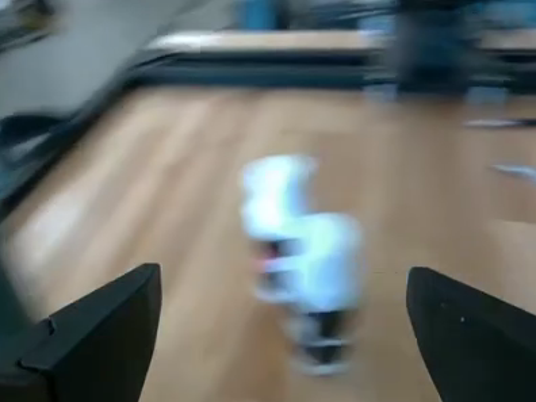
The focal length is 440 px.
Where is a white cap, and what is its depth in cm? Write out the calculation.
Pixel: (322, 279)
Opposite edges: (324, 311), (326, 215)
Size in pixels = sqrt((326 - 324)^2 + (311 - 215)^2) = 96 px
Physical size: about 4.6 cm
Depth = focal length * physical size / size in pixels = 440 * 4.6 / 96 = 21.1 cm
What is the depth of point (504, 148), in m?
0.392
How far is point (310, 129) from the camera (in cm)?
45.3
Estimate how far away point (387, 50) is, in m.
0.512
